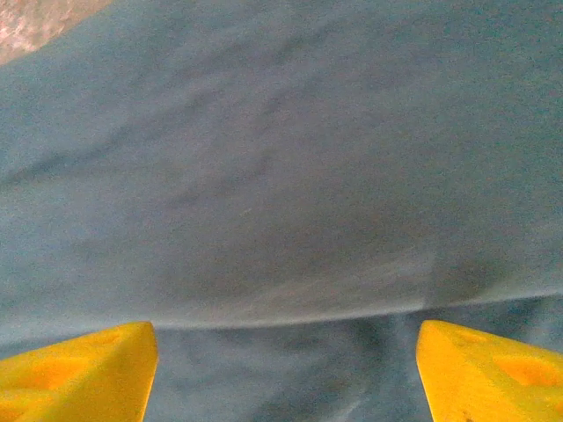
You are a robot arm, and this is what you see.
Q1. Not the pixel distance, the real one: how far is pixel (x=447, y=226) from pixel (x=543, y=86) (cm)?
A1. Roughly 4.5 cm

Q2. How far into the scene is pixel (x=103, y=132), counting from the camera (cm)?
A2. Roughly 12.6 cm

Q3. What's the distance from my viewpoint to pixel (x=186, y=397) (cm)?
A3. Roughly 14.1 cm

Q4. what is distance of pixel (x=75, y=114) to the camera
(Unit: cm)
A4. Roughly 12.8 cm

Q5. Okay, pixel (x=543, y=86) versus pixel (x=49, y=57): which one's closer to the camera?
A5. Pixel (x=543, y=86)

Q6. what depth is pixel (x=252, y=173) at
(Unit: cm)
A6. Roughly 11.6 cm

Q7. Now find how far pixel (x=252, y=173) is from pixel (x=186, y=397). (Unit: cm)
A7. Roughly 9.8 cm

